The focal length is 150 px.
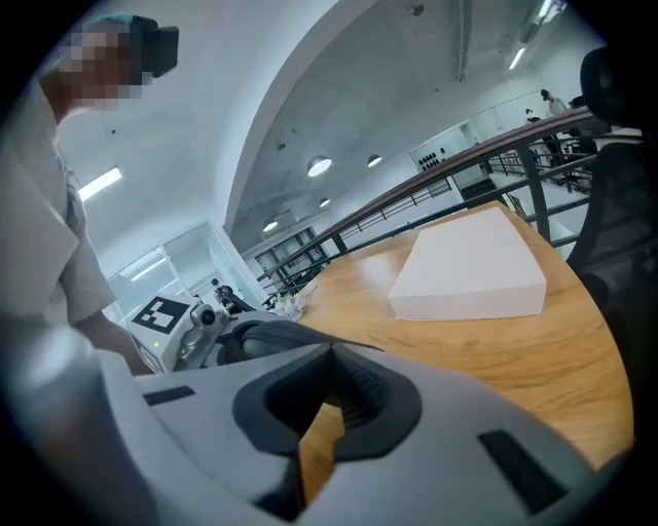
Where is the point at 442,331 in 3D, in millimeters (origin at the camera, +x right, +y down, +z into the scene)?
(170, 99, 201)

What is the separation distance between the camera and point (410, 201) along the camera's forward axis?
471.1cm

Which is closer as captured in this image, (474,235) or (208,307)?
(208,307)

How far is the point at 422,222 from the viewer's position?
2.567 feet

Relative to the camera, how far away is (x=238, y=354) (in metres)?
0.16

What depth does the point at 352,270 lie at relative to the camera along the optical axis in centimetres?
70.5

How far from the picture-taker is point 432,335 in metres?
0.21

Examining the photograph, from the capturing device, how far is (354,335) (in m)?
0.31

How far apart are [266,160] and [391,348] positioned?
3.77 m

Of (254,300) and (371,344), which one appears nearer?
(371,344)

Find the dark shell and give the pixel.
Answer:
(270, 334)

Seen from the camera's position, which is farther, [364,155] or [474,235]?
[364,155]

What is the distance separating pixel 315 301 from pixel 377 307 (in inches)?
12.51

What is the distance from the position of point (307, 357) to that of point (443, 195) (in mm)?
5963

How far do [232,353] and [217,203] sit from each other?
2.84m

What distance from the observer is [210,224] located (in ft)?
7.30

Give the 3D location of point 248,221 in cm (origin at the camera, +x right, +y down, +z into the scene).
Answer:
(-267.0, -147.2, 451.1)

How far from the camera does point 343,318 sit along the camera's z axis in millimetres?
394
